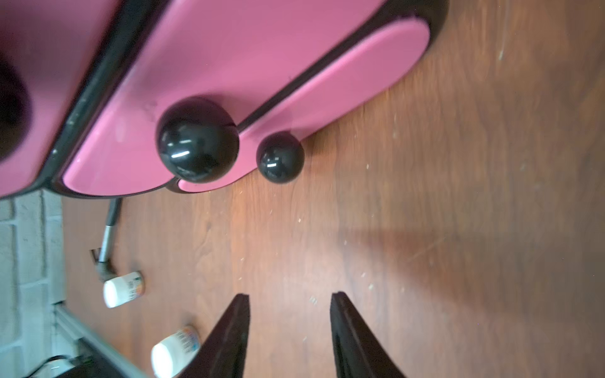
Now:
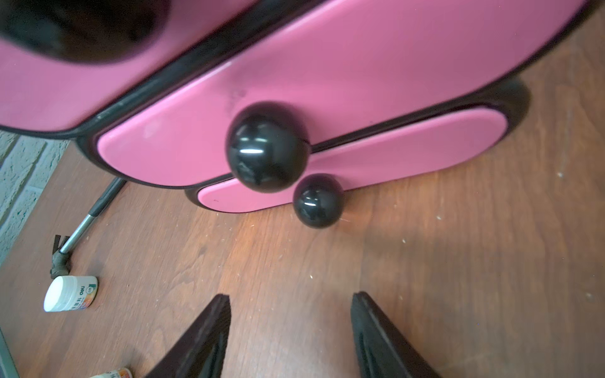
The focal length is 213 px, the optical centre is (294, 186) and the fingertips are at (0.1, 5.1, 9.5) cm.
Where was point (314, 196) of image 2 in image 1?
[273, 156]
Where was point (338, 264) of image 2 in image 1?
[318, 203]
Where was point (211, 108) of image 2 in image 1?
[135, 123]
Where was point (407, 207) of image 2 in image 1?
[365, 133]
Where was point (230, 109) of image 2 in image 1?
[151, 119]
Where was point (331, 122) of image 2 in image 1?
[253, 91]
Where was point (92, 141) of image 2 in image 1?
[59, 182]
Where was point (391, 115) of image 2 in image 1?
[307, 64]
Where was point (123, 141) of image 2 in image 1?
[83, 173]
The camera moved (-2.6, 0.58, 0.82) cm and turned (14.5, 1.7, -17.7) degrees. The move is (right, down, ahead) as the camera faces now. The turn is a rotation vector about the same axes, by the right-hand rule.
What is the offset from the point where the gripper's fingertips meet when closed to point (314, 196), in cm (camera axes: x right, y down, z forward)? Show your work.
In image 1: (273, 156)
Lens distortion: small
Without the rotation = (273, 156) rotated by (-14.5, -1.7, 17.7) degrees = (269, 203)
Shift in x = 269 - 314 = -45 px
Pixels from centre = 269 - 294 = -25 px
Depth = (focal length · move right - pixels from centre · move ahead) / shift = (213 · (-2.6) - (-25) · 0.82) / (-45) = (-553.8 - (-20.5)) / (-45) = -533.3 / (-45) = 11.9 cm
Right of the camera = (x - centre x) · depth / focal length = (314 - 294) · 11.9 / 213 = 1.1 cm
Down from the camera = (y - centre y) · depth / focal length = (196 - 186) · 11.9 / 213 = 0.6 cm
Offset = (right, down, depth) - fingertips = (1.1, 0.6, 11.9) - (0.1, 5.1, 9.5) = (1.0, -4.5, 2.4) cm
Would the fingertips close on that exact spot? no
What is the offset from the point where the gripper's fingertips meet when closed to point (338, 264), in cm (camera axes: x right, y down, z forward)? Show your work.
In image 1: (318, 203)
Lens distortion: small
Without the rotation = (318, 203) rotated by (-14.5, -1.7, 17.7) degrees = (298, 265)
Shift in x = 298 - 338 = -40 px
Pixels from centre = 298 - 294 = 4 px
Depth = (focal length · move right - pixels from centre · move ahead) / shift = (213 · (-2.6) - 4 · 0.82) / (-40) = (-553.8 - 3.28) / (-40) = -557.08 / (-40) = 13.9 cm
Right of the camera ≈ 2.8 cm
Down from the camera ≈ 4.8 cm
Offset = (right, down, depth) - fingertips = (2.8, 4.8, 13.9) - (0.1, 5.1, 9.5) = (2.7, -0.3, 4.4) cm
Would the fingertips close on that exact spot? no
